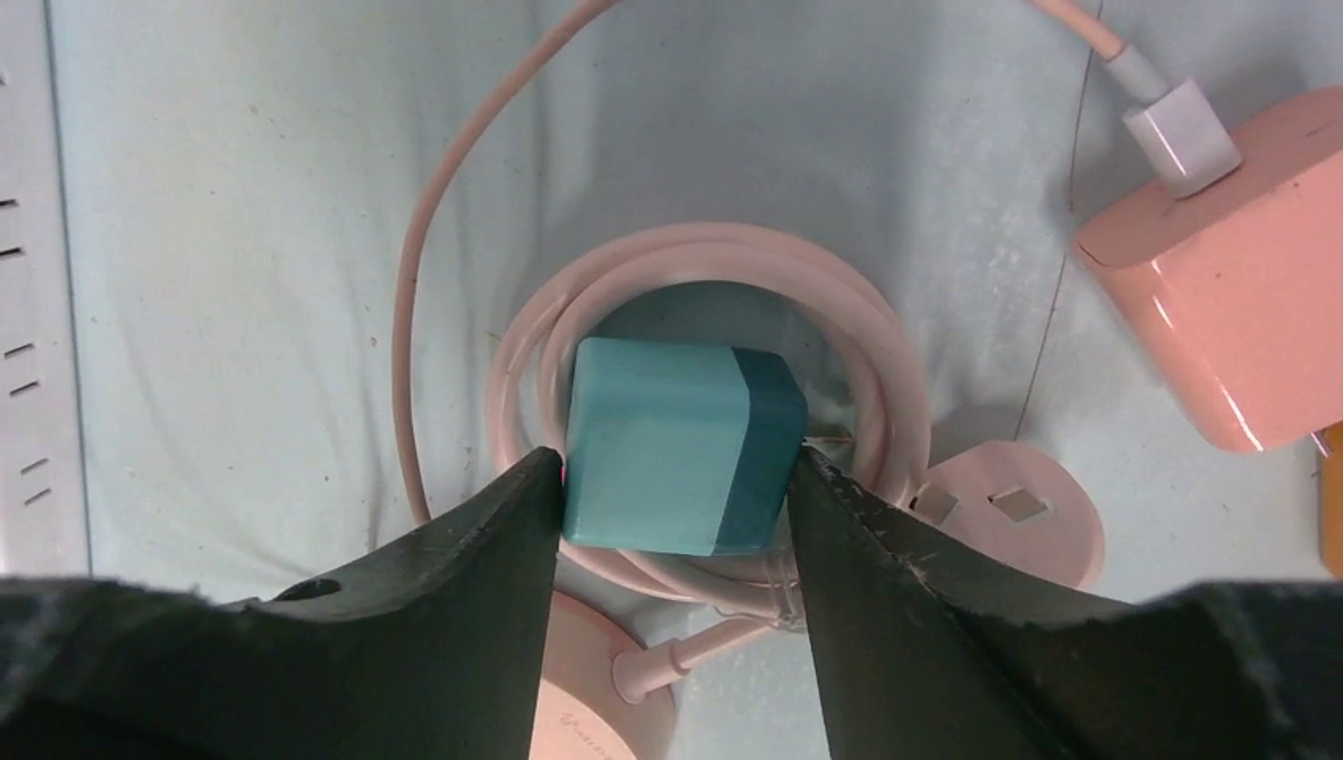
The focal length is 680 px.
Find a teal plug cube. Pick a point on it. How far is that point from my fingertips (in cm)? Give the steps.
Where the fingertips would meet: pixel (674, 461), depth: about 14.9 cm
Teal plug cube: pixel (688, 412), depth: about 12.8 cm
Ahead = object depth - fingertip depth = 12.8 - 14.9 = -2.1 cm
Right of the fingertips: about 0.3 cm
Down from the fingertips: about -1.2 cm
Distance = sqrt(ahead^2 + right^2 + down^2) = sqrt((-2.1)^2 + 0.3^2 + (-1.2)^2) = 2.4 cm
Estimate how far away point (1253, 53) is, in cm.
11.1
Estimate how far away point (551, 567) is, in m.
0.135
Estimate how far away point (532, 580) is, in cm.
11.7
